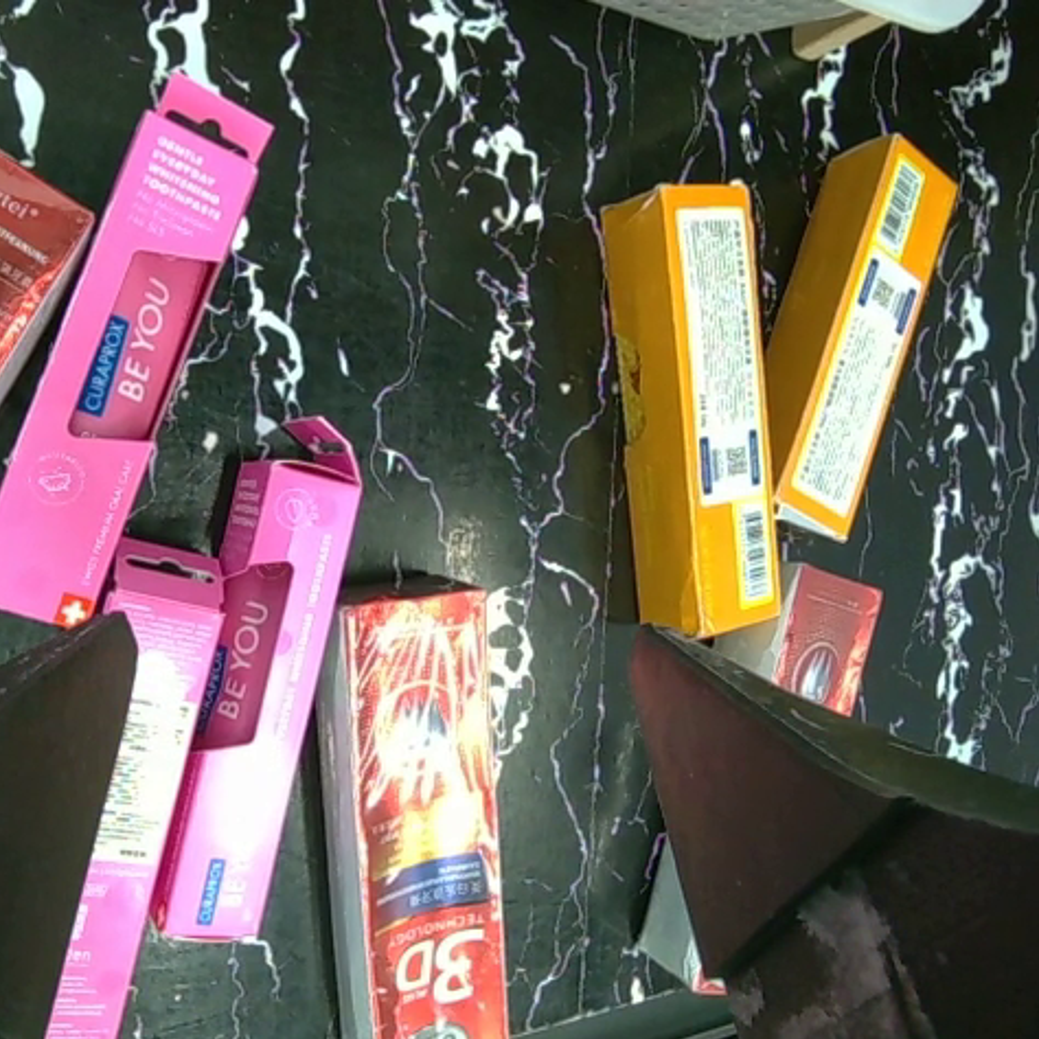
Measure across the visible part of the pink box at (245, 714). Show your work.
Actual span ≈ 17.7 cm
Edge pixels: (193, 939), (315, 418)
Span in the image = sqrt((315 - 193)^2 + (939 - 418)^2) = 535 px
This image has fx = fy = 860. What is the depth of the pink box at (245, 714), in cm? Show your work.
Depth = focal length * actual span / span in the image = 860 * 17.7 / 535 = 28.5 cm
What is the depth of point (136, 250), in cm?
26.3
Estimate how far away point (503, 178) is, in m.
0.350
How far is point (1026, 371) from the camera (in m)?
0.508
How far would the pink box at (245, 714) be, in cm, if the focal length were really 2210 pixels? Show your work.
Depth = focal length * actual span / span in the image = 2210 * 17.7 / 535 = 73.1 cm
